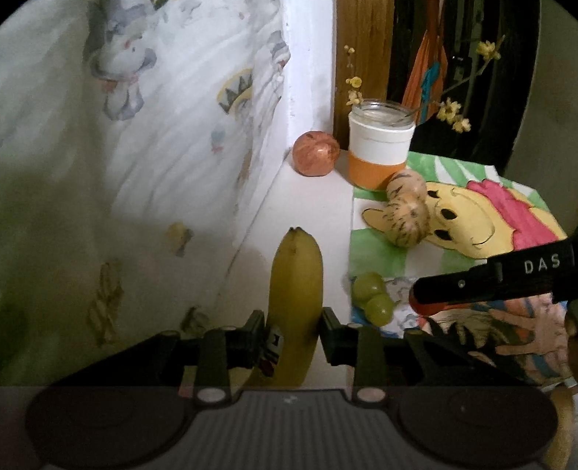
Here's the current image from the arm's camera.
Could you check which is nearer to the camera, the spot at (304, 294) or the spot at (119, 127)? spot at (119, 127)
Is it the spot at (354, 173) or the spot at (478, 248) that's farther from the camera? spot at (354, 173)
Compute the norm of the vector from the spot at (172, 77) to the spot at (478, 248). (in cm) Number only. 33.1
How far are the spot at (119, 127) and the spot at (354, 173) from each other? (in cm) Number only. 30.1
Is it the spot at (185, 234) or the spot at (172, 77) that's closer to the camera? spot at (172, 77)
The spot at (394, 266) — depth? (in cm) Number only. 25.1
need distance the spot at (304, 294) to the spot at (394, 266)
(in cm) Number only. 15.1
